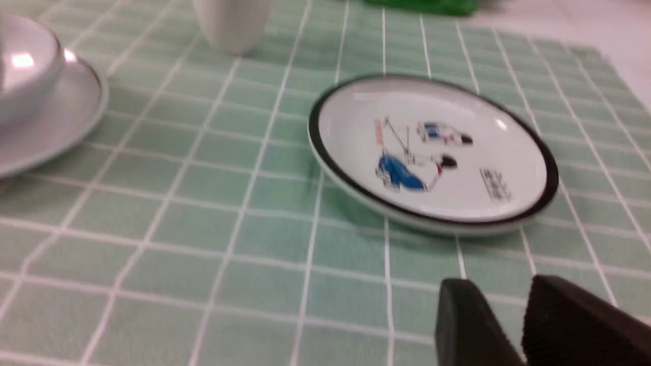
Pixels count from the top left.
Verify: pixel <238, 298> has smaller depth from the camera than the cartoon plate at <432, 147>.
Yes
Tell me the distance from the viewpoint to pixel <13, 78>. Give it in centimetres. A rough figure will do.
30 cm
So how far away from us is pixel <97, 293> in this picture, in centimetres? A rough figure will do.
24 cm
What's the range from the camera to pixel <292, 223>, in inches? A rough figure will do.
12 in
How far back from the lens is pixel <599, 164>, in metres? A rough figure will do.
0.40 m
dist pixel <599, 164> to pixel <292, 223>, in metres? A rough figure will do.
0.28 m
